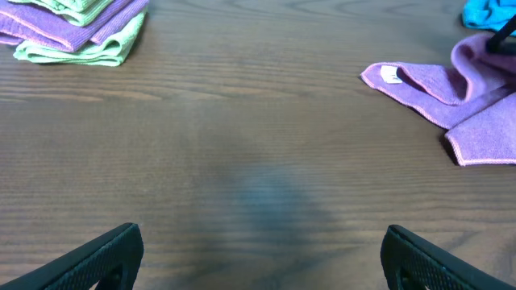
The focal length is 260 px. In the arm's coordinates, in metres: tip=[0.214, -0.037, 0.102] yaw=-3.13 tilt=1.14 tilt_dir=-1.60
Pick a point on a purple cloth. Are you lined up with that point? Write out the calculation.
Purple cloth: at (29, 22)
Going straight down, the gripper lands: below the picture
Offset right in the picture ~ -0.245 m
Offset up in the picture ~ 0.245 m
Picture right, in the arm's axes = (cos(yaw), sin(yaw)) = (cos(-3.13), sin(-3.13)) = (-1.000, -0.012)
Picture up, in the arm's axes = (-sin(yaw), cos(yaw)) = (0.012, -1.000)
Move = offset right * picture right + offset up * picture up = -0.245 * (-1.000, -0.012) + 0.245 * (0.012, -1.000) = (0.248, -0.242) m
New position = tip + move = (0.214, -0.037) + (0.248, -0.242) = (0.462, -0.279) m
Length of the move = sqrt(0.248**2 + (-0.242)**2) = 0.347 m
Lined up (within 0.02 m)? 0.347 >= 0.02, so no
